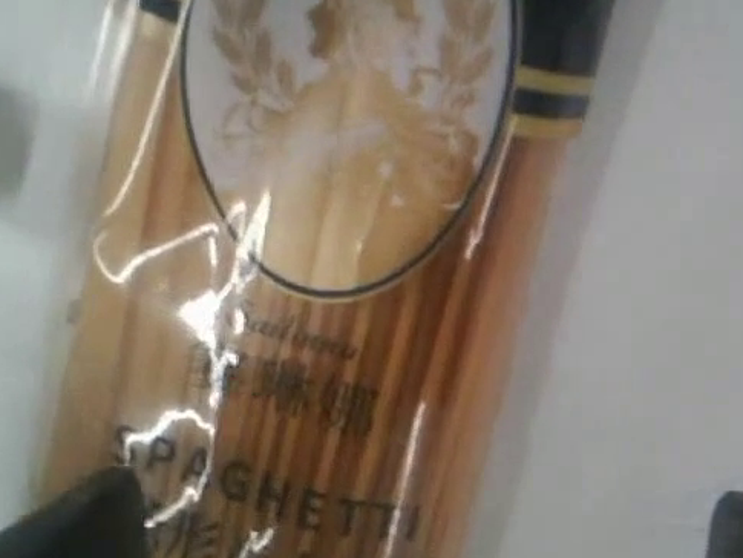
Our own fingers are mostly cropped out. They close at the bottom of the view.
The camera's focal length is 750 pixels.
Sideways distance, fingertips to the pack at (296, 384)?

Relative to the jaws, the side-to-side position of the pack at (296, 384) is 2 cm to the left.

how far ahead along the gripper direction is the pack at (296, 384)

Counting only the direction the gripper points, the pack at (296, 384) is ahead of the jaw tips by 2 cm.

In the gripper's own coordinates, how far up or down is the pack at (296, 384) from its approach axis?

The up/down offset of the pack at (296, 384) from the tool axis, in the gripper frame, is 2 cm up.

